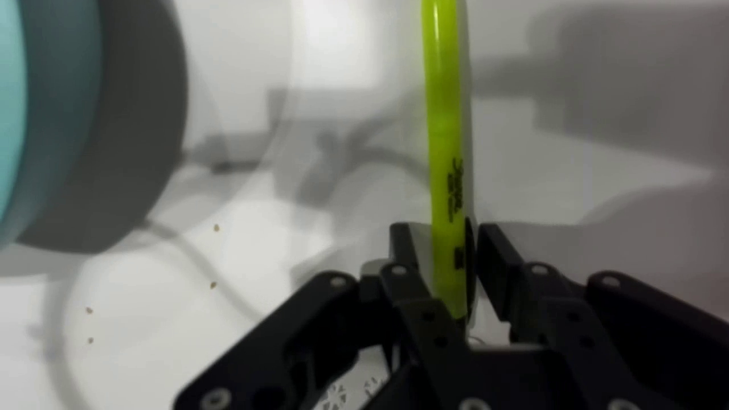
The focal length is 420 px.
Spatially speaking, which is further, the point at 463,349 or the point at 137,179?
the point at 137,179

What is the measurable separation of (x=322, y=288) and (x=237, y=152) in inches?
2.85

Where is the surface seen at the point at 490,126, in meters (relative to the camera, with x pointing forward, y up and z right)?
(0.160, 0.031, 0.047)

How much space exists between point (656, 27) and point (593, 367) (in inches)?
5.21

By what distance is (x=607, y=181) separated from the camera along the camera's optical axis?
0.169 metres

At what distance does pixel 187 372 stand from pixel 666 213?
223mm

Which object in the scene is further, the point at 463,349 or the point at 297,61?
the point at 297,61

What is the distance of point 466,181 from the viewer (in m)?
0.167

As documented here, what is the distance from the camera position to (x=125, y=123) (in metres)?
0.155

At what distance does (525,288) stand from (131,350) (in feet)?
0.565

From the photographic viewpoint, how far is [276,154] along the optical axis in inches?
6.34

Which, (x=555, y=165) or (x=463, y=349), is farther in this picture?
(x=555, y=165)

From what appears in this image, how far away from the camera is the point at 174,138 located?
0.517 feet

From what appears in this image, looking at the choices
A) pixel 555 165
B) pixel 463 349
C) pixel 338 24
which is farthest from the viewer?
pixel 555 165

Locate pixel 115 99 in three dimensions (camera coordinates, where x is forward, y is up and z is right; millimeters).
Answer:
(152, 39, -92)

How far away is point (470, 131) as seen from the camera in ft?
0.527

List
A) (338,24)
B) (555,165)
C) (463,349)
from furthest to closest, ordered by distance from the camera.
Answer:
(555,165), (338,24), (463,349)

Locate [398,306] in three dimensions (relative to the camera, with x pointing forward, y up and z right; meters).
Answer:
(0.102, -0.024, 0.007)

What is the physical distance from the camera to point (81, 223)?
0.551 ft

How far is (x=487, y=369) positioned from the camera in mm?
85

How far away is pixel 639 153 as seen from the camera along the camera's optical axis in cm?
16.6

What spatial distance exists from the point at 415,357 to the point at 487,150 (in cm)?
10.1

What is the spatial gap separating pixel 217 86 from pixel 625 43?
5.84 inches
